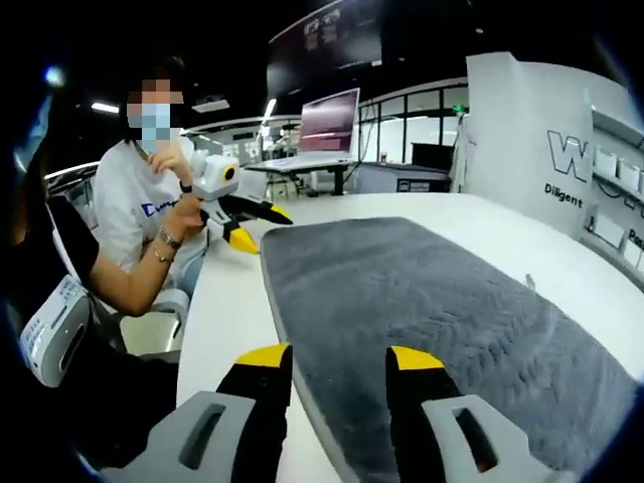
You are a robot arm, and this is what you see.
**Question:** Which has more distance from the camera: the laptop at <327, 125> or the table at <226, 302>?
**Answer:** the laptop

